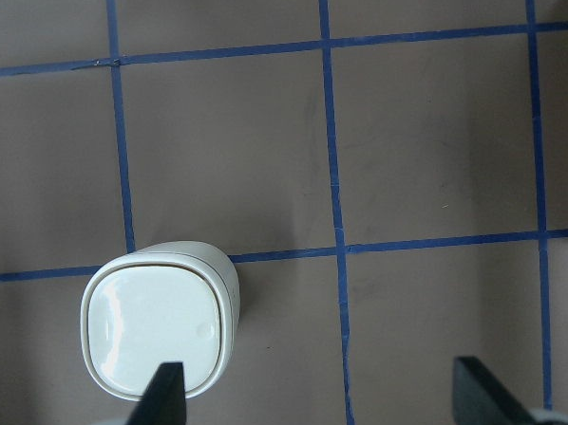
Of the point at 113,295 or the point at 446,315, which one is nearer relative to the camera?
the point at 113,295

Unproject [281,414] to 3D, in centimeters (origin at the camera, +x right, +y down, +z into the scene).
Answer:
(-0.3, 23.9, 52.3)

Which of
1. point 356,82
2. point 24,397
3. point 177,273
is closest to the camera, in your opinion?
point 177,273

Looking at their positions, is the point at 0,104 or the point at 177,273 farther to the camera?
the point at 0,104

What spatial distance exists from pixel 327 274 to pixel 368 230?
6.9 cm

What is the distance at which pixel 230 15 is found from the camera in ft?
1.608

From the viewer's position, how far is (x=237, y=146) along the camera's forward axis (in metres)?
0.501

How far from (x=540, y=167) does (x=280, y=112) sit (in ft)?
0.998

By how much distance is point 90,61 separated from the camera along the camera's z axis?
495mm

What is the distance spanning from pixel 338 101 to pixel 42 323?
431mm

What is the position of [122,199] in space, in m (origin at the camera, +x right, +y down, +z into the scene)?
(-0.186, -0.015, 0.506)

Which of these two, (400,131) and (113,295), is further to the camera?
(400,131)

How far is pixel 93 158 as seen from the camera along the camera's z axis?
502 millimetres

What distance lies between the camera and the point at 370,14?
48.9cm

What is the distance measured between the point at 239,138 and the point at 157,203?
121 mm

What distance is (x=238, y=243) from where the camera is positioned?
0.509 metres

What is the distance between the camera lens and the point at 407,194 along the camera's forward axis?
50.3cm

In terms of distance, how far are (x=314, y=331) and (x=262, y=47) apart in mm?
332

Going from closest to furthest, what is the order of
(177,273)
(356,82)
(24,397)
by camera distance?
(177,273), (356,82), (24,397)

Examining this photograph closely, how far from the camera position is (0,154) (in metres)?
0.502

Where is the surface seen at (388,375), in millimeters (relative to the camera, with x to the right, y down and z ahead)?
(124, 192, 518)

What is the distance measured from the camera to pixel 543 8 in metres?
0.486

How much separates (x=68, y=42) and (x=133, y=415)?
1.632 ft
